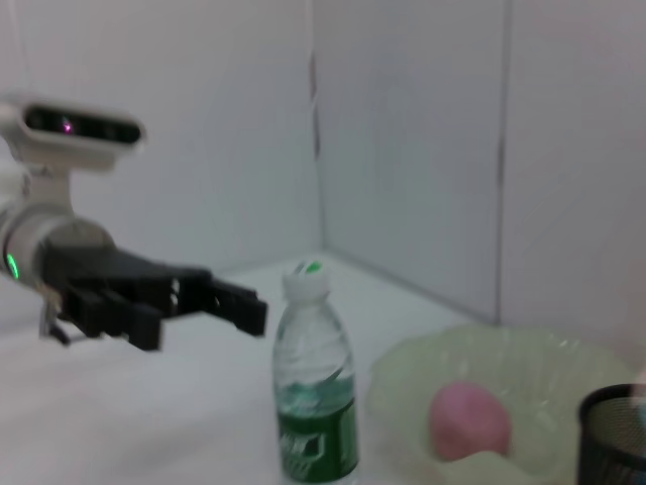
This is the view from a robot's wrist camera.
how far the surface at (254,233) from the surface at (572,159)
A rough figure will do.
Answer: Somewhere around 56cm.
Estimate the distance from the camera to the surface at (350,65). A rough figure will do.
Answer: Roughly 86cm from the viewpoint.
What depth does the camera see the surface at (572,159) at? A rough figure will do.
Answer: Roughly 57cm from the viewpoint.
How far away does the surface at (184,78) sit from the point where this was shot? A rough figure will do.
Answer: Somewhere near 88cm.
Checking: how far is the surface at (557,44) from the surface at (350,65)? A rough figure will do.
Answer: Just about 36cm.
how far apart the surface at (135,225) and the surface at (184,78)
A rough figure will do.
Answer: 23cm or so.
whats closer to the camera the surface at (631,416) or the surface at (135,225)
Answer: The surface at (631,416), by the look of it.
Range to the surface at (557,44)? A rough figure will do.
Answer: I'd estimate 56cm.
